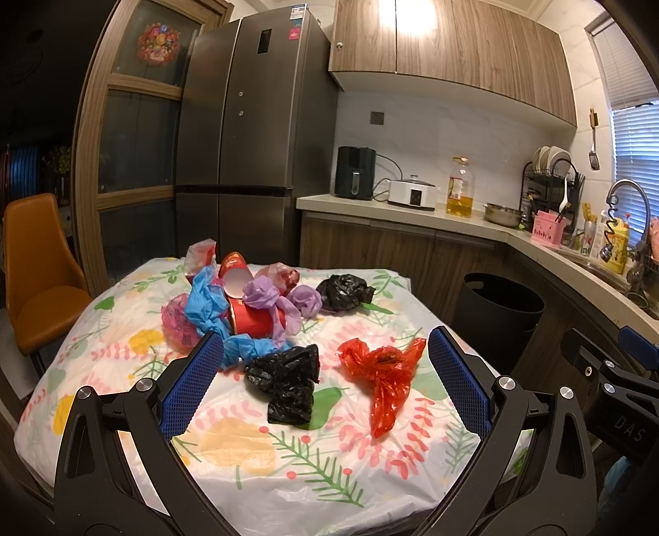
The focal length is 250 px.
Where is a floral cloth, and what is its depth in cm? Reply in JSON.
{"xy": [325, 477], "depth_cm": 18.0}
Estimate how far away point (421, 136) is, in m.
1.35
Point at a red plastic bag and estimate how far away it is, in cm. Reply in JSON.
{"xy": [390, 367], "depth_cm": 27.6}
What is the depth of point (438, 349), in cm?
9.6
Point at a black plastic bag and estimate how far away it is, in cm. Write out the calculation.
Position in the image: (342, 292)
Edges: (322, 298), (366, 284)
Apparent size = √((366 - 322)² + (298 - 284)²) = 46 px
Real size ≈ 9.1 cm
Distance = focal length × real size / apparent size = 250 × 9.1 / 46 = 49.5 cm
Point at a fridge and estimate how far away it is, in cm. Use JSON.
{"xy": [257, 121], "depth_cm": 92.8}
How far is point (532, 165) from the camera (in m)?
1.07
